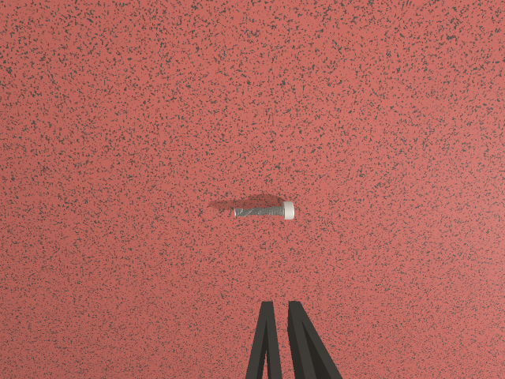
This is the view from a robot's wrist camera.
To aim the arm at the spot at pixel <313, 67>, jog it 1.4 in to the right and 4.2 in up.
The off-center distance of the spot at pixel <15, 339> from the gripper centerline is 10.2 in to the left.
The TCP must translate sideways to align with the spot at pixel <99, 298>, by 6.4 in to the left.
The TCP, moving up or down in the tool frame to center on the spot at pixel <15, 339>, needs to go 5.9 in down.
